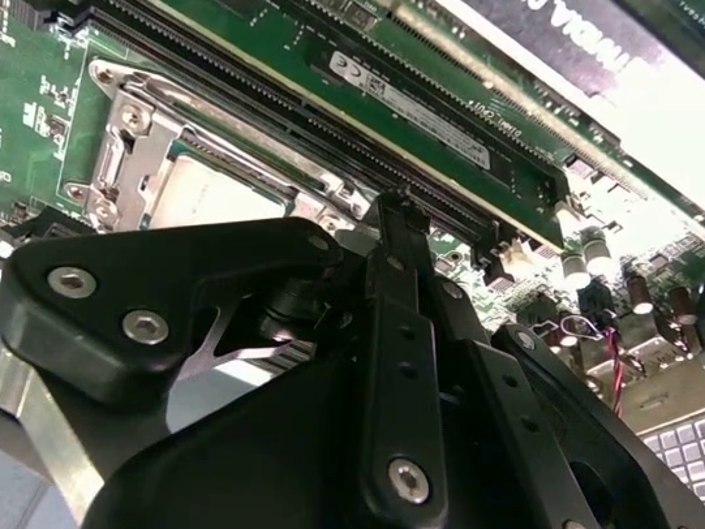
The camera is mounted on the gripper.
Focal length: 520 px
[request] Give me the range from the camera to the spot at pixel x=682, y=142. [inches]
[reply] 2.6
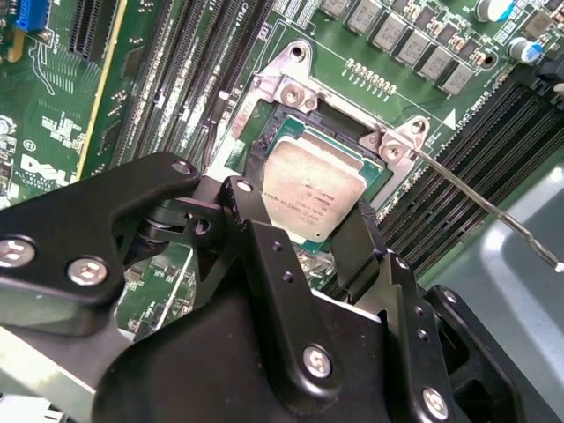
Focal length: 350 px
[request] Give me the range from the camera to the spot at pixel x=407, y=201. [inches]
[reply] 6.2
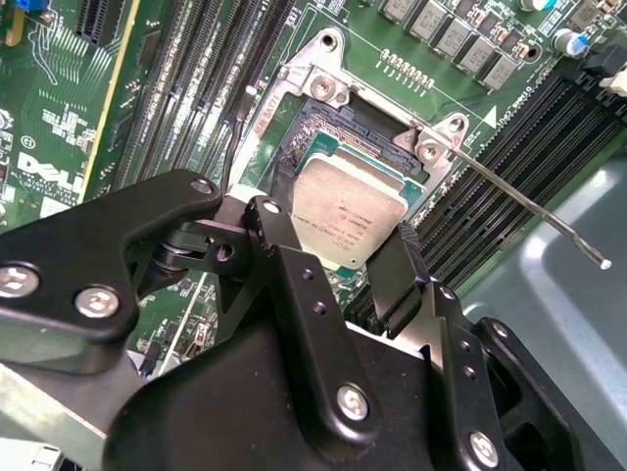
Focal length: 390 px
[request] Give me the range from the camera to the spot at pixel x=542, y=350. [inches]
[reply] 5.8
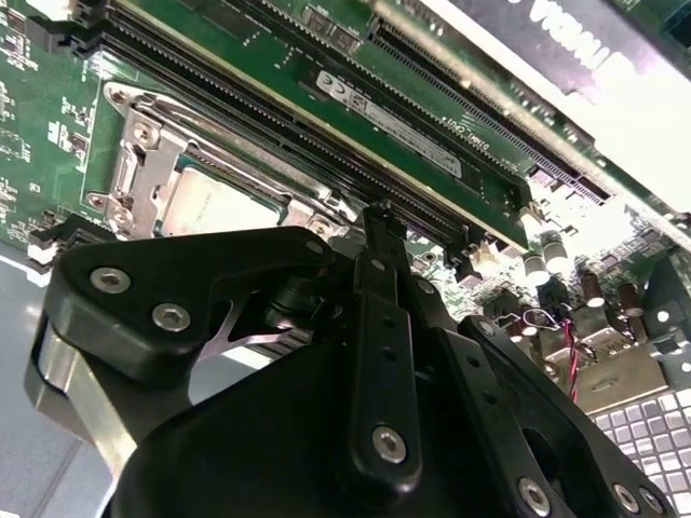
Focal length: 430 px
[request] Give me the range from the camera to the spot at pixel x=396, y=196. [inches]
[reply] 6.0
